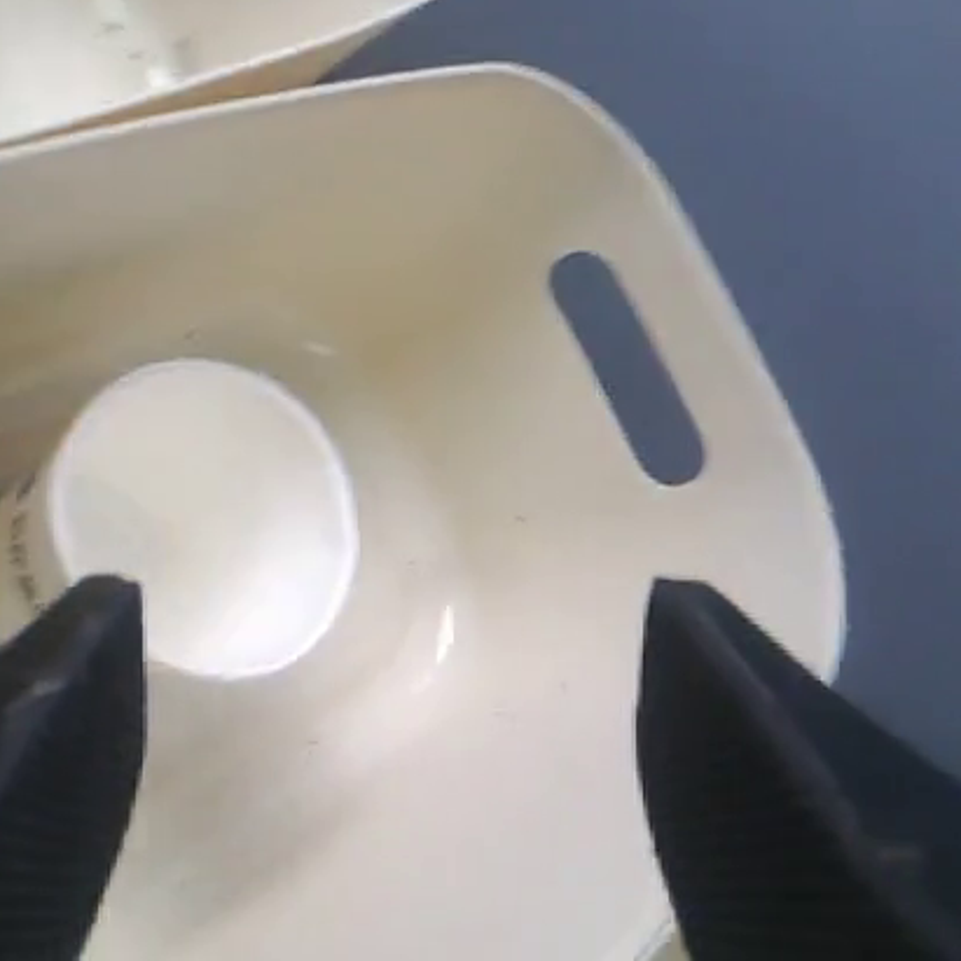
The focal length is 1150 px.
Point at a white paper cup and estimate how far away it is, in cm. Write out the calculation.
Location: (188, 517)
Opposite edges: (149, 641), (195, 361)
Size in the image = √((195 − 149)² + (641 − 361)²) = 284 px
True size ≈ 6.1 cm
Depth = focal length × true size ÷ size in the image = 1150 × 6.1 ÷ 284 = 24.7 cm
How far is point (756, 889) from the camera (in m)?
0.089
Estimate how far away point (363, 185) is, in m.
0.314
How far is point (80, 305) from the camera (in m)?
0.298
